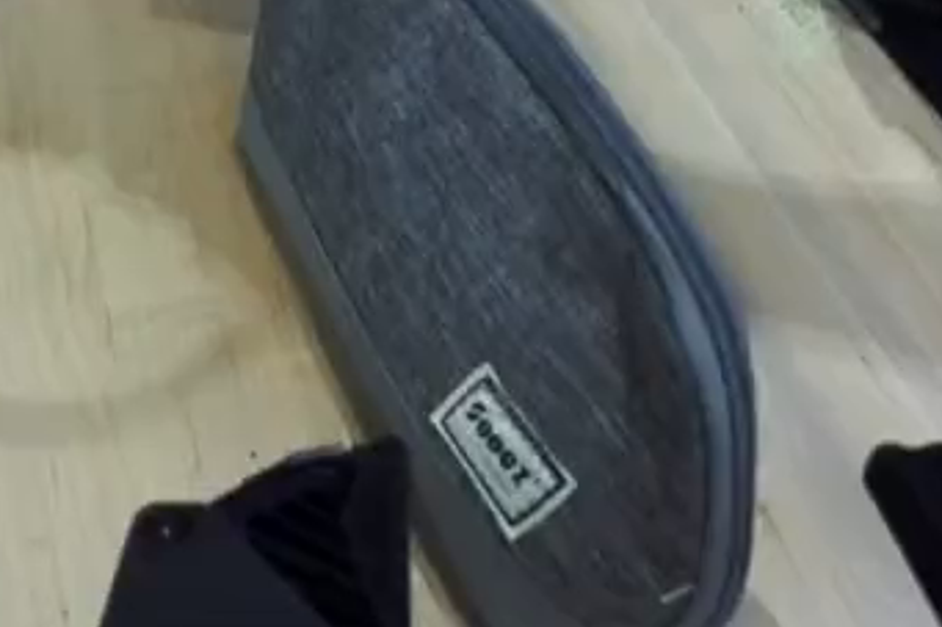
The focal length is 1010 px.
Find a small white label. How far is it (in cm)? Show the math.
Location: (501, 457)
Edges: (454, 390), (545, 516)
Span in the image = sqrt((545 - 454)^2 + (516 - 390)^2) = 155 px
True span ≈ 3.6 cm
Depth = focal length * true span / span in the image = 1010 * 3.6 / 155 = 23.5 cm
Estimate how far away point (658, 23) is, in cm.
41.5
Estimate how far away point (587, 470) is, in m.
0.215
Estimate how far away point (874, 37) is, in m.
0.434
